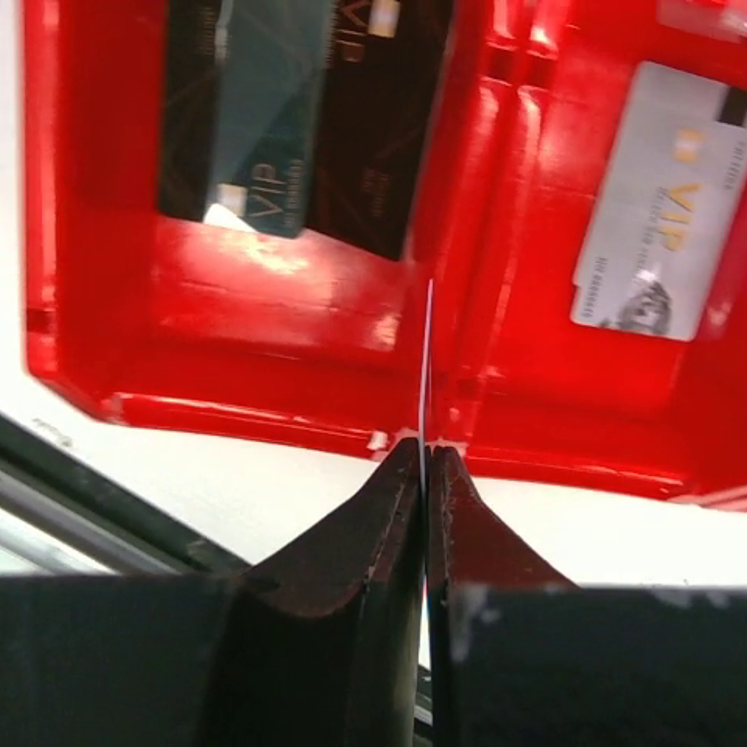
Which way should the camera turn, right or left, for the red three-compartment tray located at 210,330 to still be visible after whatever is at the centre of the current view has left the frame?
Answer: left
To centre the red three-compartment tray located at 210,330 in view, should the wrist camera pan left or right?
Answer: left
